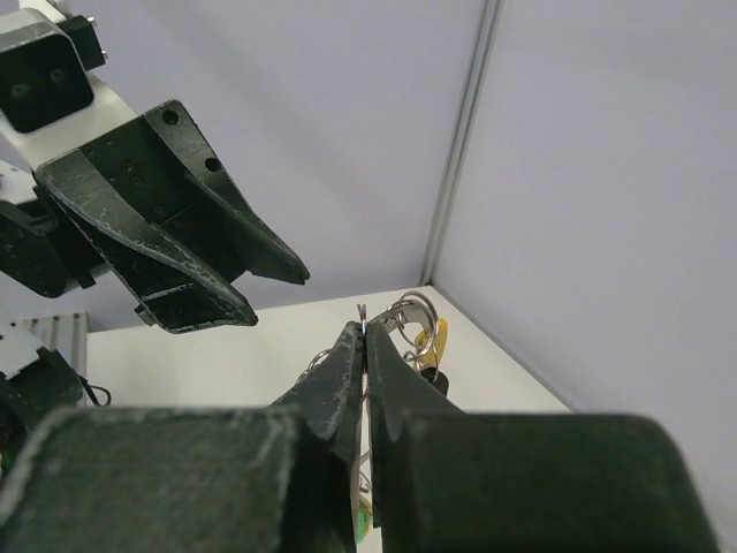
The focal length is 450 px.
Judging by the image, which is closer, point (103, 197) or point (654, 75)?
point (103, 197)

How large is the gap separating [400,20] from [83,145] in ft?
2.328

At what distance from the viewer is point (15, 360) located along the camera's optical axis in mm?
448

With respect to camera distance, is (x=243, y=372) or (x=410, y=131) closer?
(x=243, y=372)

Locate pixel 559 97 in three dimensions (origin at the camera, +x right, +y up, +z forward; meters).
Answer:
(0.316, 0.305, 0.743)

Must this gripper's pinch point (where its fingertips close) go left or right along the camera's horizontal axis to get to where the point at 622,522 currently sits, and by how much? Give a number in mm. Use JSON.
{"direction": "right", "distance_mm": 18}

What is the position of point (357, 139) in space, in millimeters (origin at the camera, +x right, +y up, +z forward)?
(-24, 267, 855)

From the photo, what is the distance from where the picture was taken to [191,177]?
225 millimetres

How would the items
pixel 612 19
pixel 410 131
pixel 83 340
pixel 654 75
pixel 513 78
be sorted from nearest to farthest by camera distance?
pixel 654 75 → pixel 612 19 → pixel 83 340 → pixel 513 78 → pixel 410 131

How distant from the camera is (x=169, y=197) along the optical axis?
24.0cm

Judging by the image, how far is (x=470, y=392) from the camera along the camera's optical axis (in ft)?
2.475

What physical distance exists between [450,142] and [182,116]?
79.9cm

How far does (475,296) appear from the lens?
38.50 inches

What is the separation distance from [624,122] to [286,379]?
2.111ft

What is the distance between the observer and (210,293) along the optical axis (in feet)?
0.684

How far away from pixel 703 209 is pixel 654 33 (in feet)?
0.816

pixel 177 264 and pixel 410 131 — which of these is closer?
pixel 177 264

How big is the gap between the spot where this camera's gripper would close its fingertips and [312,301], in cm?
85.1

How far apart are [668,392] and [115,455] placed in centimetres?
76.9

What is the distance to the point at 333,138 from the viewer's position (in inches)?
32.75

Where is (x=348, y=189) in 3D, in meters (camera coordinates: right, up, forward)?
(-0.044, 0.181, 0.901)

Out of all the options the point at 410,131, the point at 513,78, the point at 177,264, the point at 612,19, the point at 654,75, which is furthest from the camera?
the point at 410,131

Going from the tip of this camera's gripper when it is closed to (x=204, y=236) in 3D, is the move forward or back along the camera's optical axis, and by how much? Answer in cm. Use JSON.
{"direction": "forward", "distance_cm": 10.2}

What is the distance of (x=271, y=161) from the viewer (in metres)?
0.799

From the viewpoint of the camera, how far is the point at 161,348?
733 mm

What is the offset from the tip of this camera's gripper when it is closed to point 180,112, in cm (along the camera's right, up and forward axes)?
(-9.8, 10.5, 8.3)

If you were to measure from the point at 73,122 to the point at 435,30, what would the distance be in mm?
752
